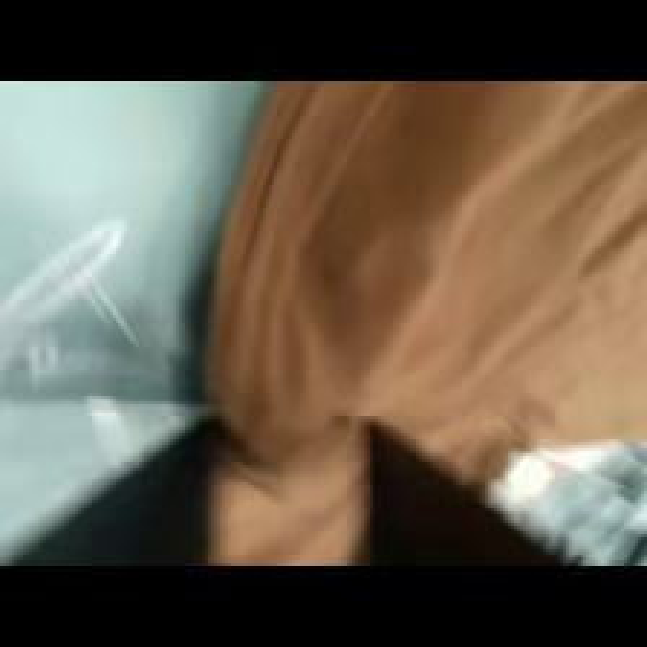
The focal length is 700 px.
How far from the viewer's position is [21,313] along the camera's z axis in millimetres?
128

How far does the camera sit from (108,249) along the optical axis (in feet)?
0.425

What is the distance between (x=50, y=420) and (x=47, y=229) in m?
0.050

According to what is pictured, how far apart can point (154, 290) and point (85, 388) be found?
27 millimetres

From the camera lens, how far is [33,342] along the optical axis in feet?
0.440

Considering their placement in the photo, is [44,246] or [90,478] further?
[90,478]

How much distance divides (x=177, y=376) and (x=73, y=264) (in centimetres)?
4.7

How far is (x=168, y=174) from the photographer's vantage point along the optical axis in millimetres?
127

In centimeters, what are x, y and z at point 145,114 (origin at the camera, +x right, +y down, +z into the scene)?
(-2.6, -3.7, 11.6)

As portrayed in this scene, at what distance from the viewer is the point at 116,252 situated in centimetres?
13.3

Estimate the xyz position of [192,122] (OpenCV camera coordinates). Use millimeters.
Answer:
(-19, -38, 123)

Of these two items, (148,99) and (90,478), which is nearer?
(148,99)

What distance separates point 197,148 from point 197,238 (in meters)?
0.021

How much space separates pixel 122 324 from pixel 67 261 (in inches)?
0.89

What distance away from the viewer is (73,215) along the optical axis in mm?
120

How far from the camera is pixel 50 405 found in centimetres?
14.8

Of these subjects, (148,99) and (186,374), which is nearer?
(148,99)

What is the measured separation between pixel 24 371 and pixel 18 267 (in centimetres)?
2.6

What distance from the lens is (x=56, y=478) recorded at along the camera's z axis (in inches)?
6.53

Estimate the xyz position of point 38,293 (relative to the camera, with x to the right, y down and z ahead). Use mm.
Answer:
(-48, -8, 127)

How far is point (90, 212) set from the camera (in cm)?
12.2
